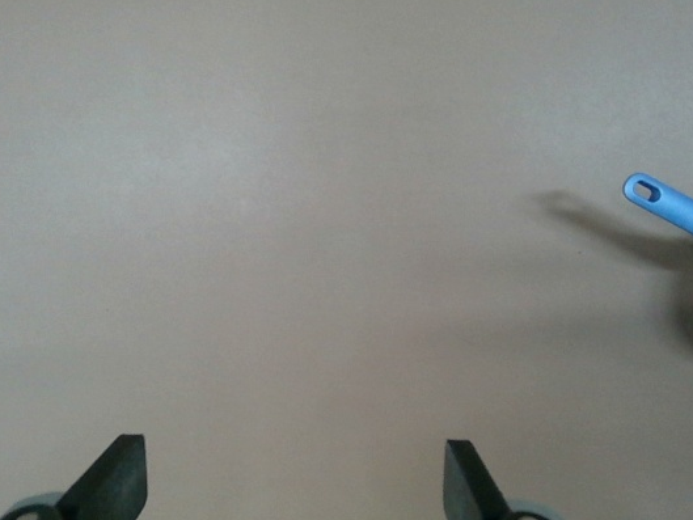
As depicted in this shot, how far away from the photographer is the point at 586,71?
0.600 meters

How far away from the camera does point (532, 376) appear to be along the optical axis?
2.105 ft

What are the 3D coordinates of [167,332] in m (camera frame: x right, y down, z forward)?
(-0.232, 0.093, 0.644)

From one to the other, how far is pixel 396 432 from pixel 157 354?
12.84 inches

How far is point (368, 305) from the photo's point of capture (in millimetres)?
635

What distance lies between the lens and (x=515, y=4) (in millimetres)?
594

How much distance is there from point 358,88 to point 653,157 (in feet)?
1.169

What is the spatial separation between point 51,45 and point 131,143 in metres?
0.150

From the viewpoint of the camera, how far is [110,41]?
1.982ft

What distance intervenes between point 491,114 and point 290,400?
431 mm

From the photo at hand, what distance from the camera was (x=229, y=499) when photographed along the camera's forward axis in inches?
26.37

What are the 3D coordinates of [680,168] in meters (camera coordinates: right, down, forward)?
(0.392, -0.107, 0.611)

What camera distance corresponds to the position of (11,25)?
603 millimetres

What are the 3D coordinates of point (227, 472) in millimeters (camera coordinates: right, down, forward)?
(-160, 285, 665)

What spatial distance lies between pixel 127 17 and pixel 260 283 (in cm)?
35.5

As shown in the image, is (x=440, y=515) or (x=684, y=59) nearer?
(x=684, y=59)

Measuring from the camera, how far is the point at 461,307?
0.633 metres

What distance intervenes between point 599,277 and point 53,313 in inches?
27.28

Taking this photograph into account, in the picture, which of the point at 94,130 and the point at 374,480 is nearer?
the point at 94,130

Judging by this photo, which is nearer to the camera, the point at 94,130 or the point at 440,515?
the point at 94,130

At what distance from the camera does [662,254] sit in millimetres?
623
